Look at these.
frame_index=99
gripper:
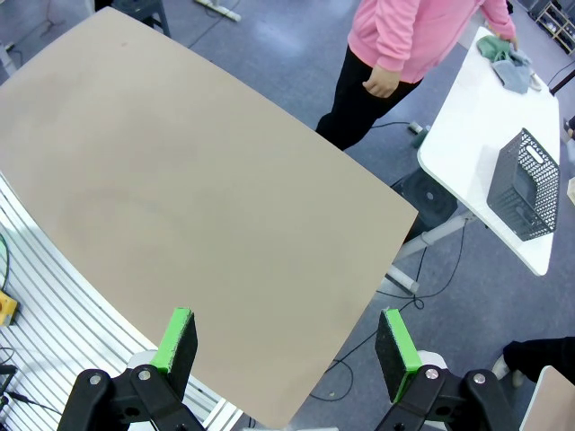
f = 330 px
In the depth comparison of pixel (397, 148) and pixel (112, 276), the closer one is pixel (112, 276).
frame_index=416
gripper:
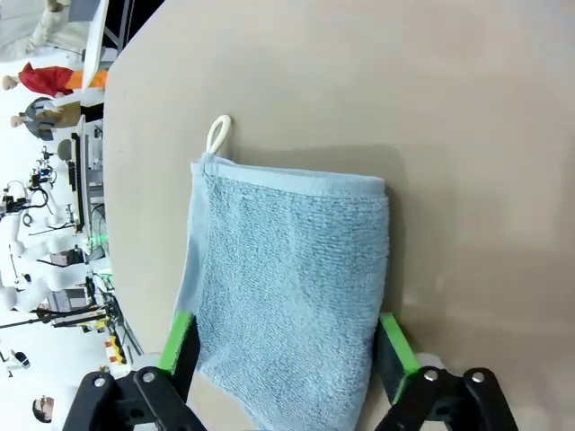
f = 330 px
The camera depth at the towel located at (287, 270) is 0.163m.
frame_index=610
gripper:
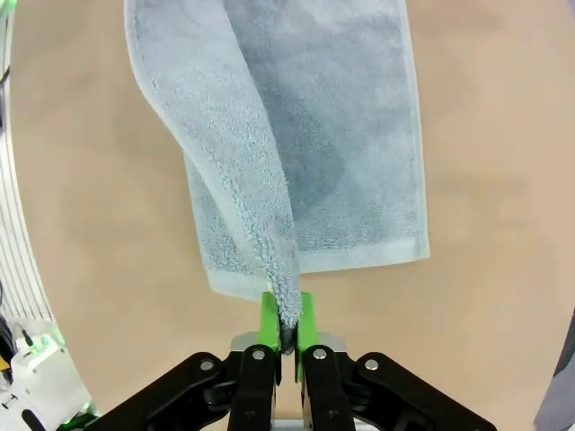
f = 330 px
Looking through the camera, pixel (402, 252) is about 0.248m away.
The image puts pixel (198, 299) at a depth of 0.275m.
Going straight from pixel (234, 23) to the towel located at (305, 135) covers 0.105m.
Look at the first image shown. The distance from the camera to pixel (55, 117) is 0.654m.
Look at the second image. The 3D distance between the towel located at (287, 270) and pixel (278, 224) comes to 0.024m.
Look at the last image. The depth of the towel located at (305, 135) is 0.232m.
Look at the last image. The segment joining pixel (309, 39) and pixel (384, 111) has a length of 0.078m.
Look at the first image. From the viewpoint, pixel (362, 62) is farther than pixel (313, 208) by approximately 0.238m.
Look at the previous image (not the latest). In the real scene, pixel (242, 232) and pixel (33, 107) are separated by 4.798m, point to point.
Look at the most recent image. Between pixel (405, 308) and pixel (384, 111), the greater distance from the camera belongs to pixel (405, 308).
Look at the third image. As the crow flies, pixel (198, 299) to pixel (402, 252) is 0.178m.
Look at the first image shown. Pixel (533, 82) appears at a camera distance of 1.217m.
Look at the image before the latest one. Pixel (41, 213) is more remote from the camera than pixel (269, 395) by 2.923m.
